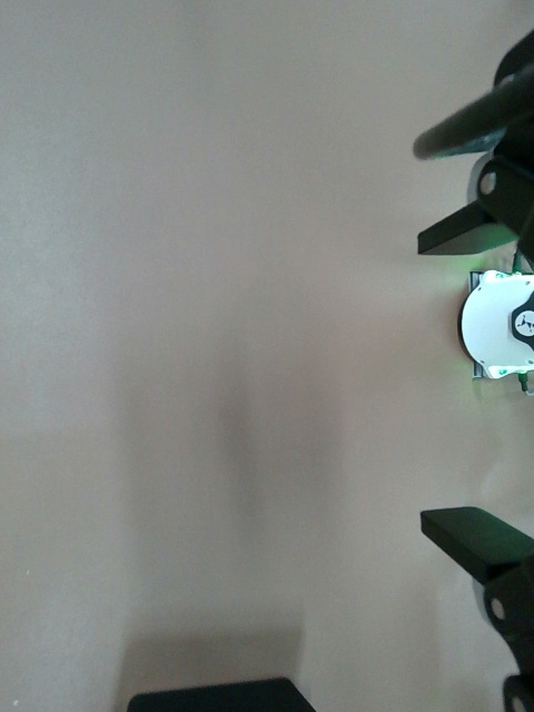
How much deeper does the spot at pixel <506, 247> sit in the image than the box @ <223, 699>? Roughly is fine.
25 centimeters
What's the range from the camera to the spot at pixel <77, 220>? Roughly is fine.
48 centimeters
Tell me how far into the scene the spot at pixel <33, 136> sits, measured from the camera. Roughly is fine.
47 centimeters
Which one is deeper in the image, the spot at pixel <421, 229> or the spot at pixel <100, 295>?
the spot at pixel <421, 229>
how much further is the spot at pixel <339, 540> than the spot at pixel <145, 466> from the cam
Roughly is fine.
12 centimeters
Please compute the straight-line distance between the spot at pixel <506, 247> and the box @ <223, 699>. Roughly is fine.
83 centimeters
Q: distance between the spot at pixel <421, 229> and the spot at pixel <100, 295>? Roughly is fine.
50 centimeters
